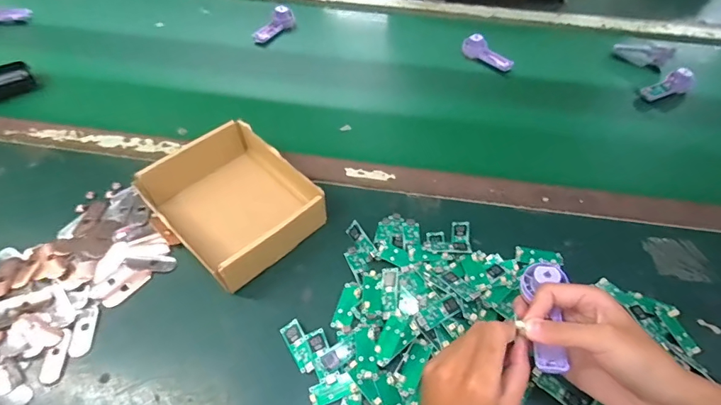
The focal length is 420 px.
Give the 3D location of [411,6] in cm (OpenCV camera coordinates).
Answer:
(10.0, -37.4, 79.7)

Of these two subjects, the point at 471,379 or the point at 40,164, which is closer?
the point at 471,379

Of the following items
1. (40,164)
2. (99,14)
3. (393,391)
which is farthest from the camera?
(99,14)

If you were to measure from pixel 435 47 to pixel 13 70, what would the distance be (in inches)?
25.76

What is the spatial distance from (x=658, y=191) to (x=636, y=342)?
0.580 m

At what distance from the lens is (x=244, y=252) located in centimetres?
41.7

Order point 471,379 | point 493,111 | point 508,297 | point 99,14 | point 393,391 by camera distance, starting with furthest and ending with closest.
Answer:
point 99,14 → point 493,111 → point 508,297 → point 393,391 → point 471,379

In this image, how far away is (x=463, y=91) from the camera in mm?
713

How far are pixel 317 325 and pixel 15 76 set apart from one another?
60.4cm

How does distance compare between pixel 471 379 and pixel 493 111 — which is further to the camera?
pixel 493 111

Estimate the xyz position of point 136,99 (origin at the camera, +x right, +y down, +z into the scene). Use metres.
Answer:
(-0.326, -0.151, 0.644)

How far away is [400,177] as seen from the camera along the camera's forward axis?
1.744 ft

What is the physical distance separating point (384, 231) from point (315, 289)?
0.100 m

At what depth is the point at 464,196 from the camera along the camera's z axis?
0.513 metres

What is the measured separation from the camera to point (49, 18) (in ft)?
2.601

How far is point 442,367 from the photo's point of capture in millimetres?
296

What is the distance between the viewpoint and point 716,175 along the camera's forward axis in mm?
628

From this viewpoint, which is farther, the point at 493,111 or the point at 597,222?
the point at 493,111

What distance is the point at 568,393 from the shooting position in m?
0.365

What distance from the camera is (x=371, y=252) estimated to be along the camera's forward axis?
45.9 centimetres

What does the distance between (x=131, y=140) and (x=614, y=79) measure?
28.60 inches

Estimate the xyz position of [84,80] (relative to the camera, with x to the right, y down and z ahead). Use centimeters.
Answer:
(-42.3, -18.8, 68.5)

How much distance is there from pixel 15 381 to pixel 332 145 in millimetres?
432
